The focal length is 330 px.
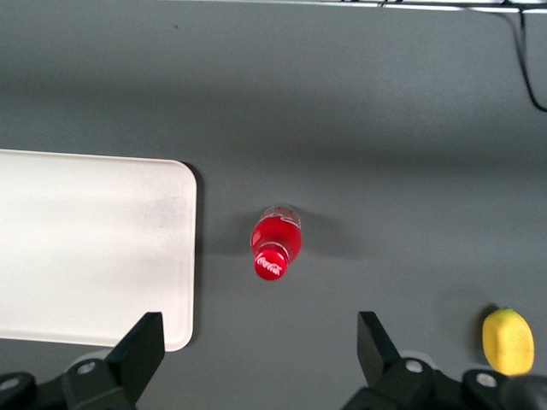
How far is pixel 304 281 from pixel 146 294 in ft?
0.72

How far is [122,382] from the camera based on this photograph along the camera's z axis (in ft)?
0.35

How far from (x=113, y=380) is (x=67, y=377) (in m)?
0.01

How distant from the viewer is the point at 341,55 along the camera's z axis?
410mm

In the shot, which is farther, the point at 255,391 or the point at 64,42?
the point at 255,391

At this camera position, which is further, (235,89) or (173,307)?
(173,307)

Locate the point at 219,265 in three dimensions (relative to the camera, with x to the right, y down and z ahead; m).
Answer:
(-0.079, 0.082, 0.449)

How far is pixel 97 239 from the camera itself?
448 millimetres

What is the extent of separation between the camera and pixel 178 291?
1.490 ft

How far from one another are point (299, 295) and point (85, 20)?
0.45 metres

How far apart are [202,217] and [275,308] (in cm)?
16.1

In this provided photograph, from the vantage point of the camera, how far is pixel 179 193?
1.431 feet

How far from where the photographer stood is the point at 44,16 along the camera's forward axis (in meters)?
0.41

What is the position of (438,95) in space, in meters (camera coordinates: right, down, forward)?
(0.204, -0.140, 0.414)

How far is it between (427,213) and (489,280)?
12.9 cm

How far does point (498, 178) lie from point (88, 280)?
57.0 centimetres

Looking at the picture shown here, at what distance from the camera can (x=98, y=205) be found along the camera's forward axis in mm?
442

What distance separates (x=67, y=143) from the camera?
17.01 inches

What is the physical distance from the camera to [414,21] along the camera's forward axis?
1.325 feet

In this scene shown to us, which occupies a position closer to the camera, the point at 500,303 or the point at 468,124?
the point at 468,124

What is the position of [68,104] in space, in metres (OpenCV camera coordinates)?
(-0.272, -0.132, 0.426)
